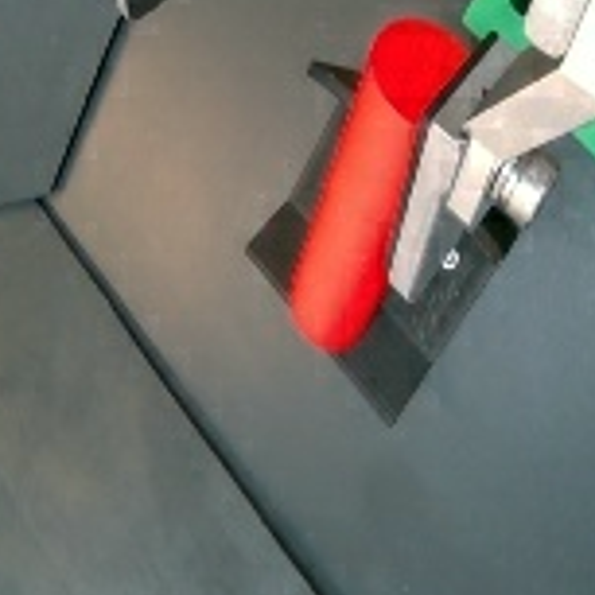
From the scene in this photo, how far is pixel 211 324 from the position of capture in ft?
1.468

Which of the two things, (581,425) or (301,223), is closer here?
(581,425)

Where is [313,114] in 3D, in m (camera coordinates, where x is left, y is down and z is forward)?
(-0.010, -0.090, 0.392)

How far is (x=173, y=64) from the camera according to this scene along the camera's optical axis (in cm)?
42.9

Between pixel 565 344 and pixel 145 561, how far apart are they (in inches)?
11.31

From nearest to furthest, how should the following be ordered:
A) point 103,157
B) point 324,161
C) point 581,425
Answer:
point 581,425 → point 324,161 → point 103,157

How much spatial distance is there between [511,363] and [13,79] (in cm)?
38.0

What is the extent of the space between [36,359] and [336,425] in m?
0.231

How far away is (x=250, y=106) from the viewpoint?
40.9 centimetres

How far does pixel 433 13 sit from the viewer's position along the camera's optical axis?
354mm

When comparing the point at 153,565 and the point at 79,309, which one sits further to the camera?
the point at 79,309

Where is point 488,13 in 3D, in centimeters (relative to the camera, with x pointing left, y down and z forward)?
(-9.3, -10.4, 29.7)

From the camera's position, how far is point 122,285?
47.7 cm

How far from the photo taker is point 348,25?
375mm

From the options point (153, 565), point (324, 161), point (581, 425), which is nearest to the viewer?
point (581, 425)

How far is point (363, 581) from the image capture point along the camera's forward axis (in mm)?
425

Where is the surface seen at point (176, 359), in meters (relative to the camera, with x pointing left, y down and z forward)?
(0.093, 0.036, 0.465)

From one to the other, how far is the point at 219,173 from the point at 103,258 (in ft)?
0.407

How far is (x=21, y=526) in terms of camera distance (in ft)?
1.377

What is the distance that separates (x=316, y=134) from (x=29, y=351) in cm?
25.5

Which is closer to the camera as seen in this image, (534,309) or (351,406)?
(534,309)

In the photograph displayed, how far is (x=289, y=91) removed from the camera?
0.396m

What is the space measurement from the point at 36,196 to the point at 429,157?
44.1 centimetres
